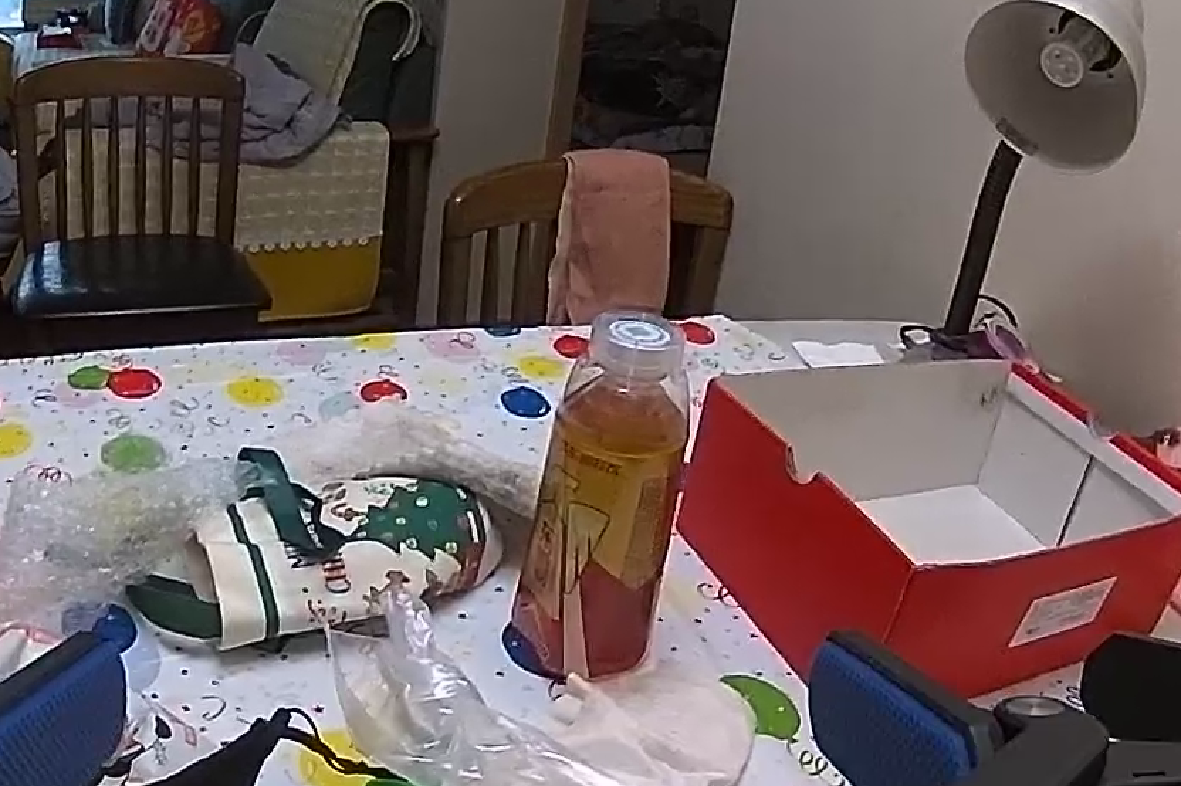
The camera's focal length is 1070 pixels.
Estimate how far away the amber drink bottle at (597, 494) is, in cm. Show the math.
True size ≈ 6.4 cm
Opposite edges: (542, 482), (676, 513)
Apparent size = √((676 - 542)² + (513 - 482)²) = 138 px
Depth = focal length × true size / apparent size = 1070 × 6.4 / 138 = 49.6 cm
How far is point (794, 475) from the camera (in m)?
0.54
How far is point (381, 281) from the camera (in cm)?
230.6
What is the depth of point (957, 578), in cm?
45.0
